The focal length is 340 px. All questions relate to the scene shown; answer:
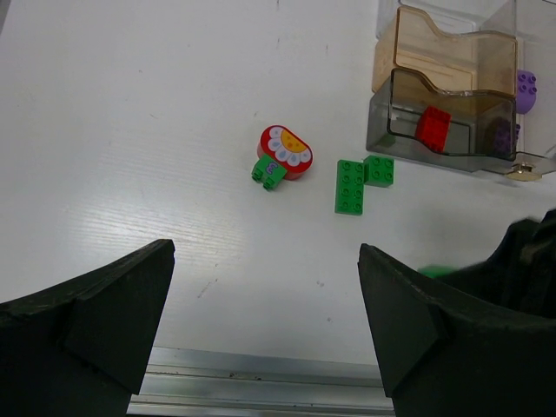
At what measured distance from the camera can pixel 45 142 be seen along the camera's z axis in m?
0.359

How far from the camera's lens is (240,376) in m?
0.360

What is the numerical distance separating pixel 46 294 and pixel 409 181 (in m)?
0.413

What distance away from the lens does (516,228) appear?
0.227m

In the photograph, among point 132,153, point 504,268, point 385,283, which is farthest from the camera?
point 132,153

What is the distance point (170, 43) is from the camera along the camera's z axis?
40.2 centimetres

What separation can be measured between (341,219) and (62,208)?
30.3cm

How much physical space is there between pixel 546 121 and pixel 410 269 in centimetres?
52.9

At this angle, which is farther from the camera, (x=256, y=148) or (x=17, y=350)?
(x=256, y=148)

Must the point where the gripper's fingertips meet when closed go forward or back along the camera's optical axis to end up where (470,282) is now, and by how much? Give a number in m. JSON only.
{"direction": "forward", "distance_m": 0.124}

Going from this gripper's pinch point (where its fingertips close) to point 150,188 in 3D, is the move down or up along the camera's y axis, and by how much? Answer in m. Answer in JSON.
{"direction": "up", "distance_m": 0.041}

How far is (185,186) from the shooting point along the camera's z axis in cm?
37.7

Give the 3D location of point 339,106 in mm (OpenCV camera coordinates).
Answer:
(77, -132, 428)

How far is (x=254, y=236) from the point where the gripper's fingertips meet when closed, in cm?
23.4

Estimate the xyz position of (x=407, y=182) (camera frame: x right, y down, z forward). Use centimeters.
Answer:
(16.3, -3.6, 42.7)

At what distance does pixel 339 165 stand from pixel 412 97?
0.423 feet

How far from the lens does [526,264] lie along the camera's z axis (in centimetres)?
21.3

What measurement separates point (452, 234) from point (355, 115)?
0.192 meters

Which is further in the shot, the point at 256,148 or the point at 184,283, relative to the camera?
the point at 256,148

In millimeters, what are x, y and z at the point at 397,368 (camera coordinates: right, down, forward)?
(35, 46, 99)

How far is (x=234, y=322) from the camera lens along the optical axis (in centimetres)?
36.3

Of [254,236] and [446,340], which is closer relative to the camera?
[446,340]

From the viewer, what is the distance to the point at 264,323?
36.8 cm

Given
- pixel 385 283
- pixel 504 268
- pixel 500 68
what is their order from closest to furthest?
pixel 385 283 → pixel 504 268 → pixel 500 68

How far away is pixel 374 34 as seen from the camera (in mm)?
457

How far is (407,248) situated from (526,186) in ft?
0.666

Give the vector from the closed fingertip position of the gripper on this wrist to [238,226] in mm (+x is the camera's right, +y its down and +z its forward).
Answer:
(-38, 0, 231)
